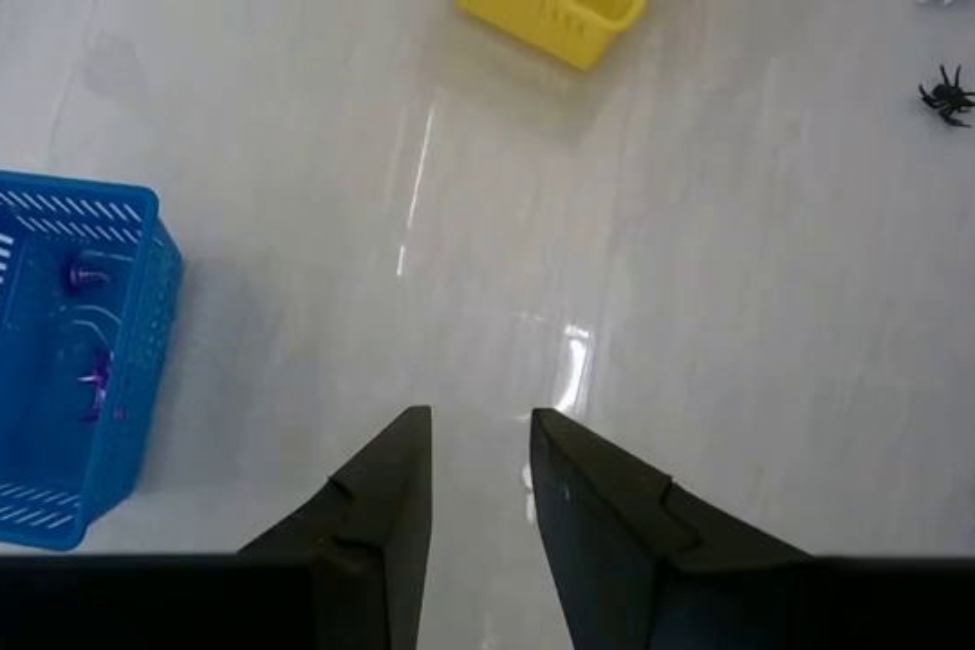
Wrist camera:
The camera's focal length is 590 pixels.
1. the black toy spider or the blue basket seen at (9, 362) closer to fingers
The blue basket
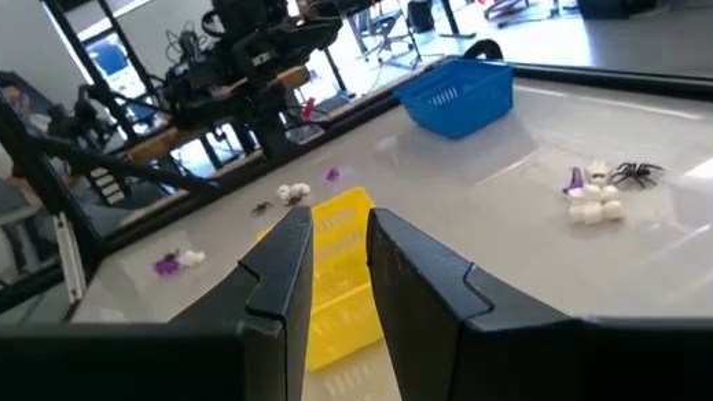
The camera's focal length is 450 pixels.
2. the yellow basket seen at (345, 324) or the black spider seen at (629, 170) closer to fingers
The yellow basket
